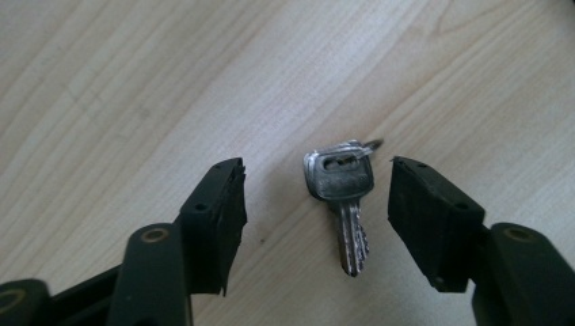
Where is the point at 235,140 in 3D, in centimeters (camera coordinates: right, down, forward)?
(-2.3, -1.0, 13.1)

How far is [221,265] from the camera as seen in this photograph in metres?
0.073

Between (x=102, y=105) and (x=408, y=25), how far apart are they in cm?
14.2

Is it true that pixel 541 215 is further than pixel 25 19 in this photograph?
No

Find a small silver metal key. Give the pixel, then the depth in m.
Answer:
[342,194], 0.118 m

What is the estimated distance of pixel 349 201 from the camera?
0.391ft

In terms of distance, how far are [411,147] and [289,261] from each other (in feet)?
0.235

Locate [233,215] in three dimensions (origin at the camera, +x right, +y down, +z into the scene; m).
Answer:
(-0.015, 0.016, 0.086)

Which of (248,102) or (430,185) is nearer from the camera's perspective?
(430,185)

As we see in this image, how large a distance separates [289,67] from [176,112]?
0.055 m

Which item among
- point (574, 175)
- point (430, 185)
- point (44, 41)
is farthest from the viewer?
point (44, 41)

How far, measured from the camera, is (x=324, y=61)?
0.126 meters

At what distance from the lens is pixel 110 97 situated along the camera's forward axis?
0.448 feet

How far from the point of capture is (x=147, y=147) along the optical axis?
0.443 feet

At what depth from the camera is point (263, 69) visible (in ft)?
0.423

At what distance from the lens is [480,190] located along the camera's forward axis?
0.394 feet

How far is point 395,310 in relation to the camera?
0.124 m

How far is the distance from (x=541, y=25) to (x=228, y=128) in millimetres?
135
